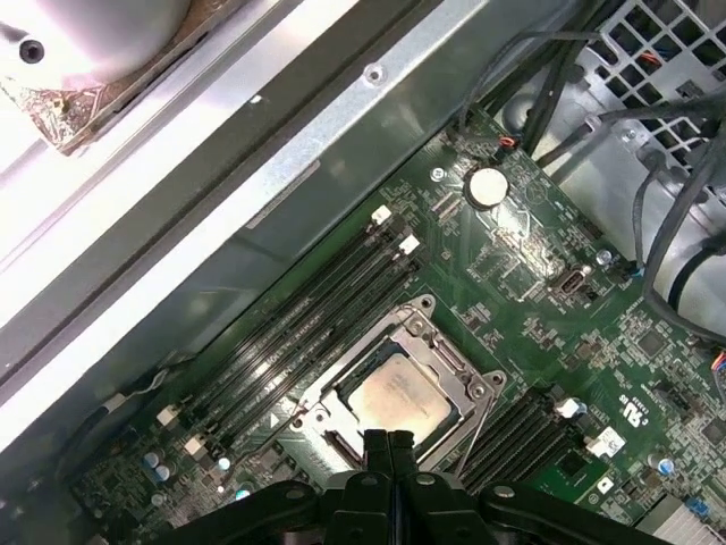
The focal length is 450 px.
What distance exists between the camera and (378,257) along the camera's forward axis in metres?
0.240

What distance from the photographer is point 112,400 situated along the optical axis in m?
0.195

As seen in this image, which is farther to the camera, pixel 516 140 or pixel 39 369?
pixel 516 140

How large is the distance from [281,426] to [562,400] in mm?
146

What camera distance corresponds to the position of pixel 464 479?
236mm

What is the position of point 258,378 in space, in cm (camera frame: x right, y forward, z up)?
(-5.4, 23.9, -5.4)

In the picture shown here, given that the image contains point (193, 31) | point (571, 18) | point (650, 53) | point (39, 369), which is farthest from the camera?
point (193, 31)

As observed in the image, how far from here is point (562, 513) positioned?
3.88 inches

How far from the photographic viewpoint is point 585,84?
260 millimetres

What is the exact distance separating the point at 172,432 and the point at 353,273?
121mm

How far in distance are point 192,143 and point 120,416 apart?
15.8cm

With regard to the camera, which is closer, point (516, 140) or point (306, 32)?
point (516, 140)

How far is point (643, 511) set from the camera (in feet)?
0.782

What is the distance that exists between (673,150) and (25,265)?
0.380m

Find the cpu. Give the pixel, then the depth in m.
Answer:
(397, 397), 0.232 m

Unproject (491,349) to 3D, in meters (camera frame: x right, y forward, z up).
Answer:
(0.070, 0.241, -0.038)

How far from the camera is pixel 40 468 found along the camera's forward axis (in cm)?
17.9

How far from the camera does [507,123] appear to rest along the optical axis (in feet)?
0.855
